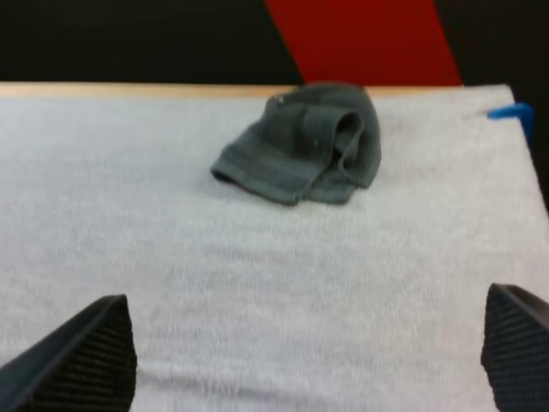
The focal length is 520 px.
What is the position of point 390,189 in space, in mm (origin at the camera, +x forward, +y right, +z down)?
(558, 117, -26)

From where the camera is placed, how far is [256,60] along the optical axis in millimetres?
972

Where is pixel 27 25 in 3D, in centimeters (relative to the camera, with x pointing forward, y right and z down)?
(106.5, -51.2, -38.2)

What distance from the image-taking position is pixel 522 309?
0.095 meters

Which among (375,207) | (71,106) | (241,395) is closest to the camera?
(241,395)

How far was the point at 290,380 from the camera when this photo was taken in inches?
15.56

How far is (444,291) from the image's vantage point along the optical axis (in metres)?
0.448

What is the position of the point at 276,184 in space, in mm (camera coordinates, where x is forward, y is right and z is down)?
(571, -4, -33)

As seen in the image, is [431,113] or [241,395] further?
[431,113]

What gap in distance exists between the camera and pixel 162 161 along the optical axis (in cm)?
63.5

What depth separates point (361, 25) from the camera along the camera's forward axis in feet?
2.895

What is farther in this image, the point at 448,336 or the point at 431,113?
the point at 431,113

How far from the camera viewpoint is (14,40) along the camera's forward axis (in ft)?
3.611

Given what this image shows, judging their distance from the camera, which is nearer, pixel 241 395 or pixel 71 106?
pixel 241 395

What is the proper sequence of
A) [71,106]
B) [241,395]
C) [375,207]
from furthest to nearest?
[71,106] → [375,207] → [241,395]

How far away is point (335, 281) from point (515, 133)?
313 millimetres

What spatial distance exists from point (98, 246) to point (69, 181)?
0.133 m

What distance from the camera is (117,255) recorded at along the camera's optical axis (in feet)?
1.696

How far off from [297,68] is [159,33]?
0.886 feet

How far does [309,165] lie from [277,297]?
187 millimetres

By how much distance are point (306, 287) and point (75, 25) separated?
2.725ft

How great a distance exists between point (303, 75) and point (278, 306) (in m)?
0.626

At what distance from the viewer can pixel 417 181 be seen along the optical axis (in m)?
0.565
